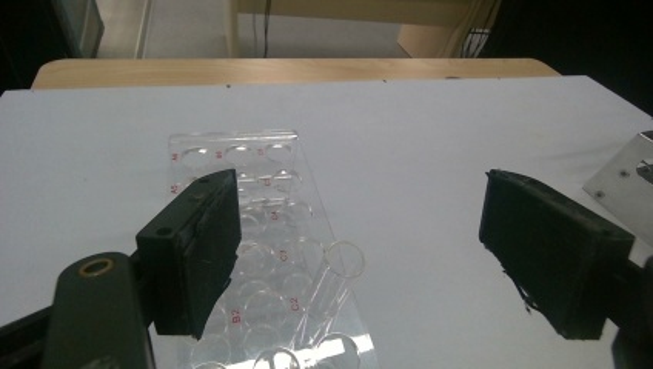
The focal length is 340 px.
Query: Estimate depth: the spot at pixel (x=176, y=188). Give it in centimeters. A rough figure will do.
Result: 18 centimeters
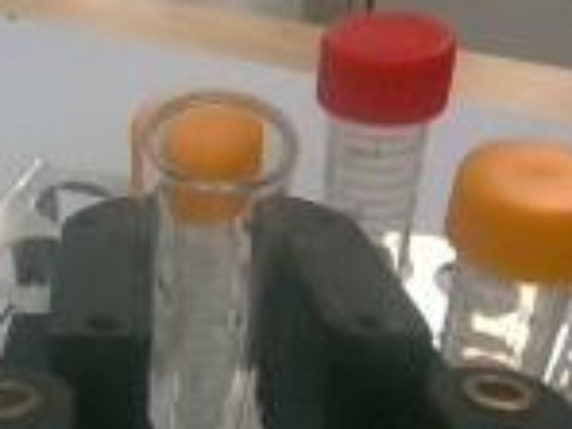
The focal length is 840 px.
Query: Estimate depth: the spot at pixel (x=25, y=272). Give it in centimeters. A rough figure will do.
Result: 17 centimeters
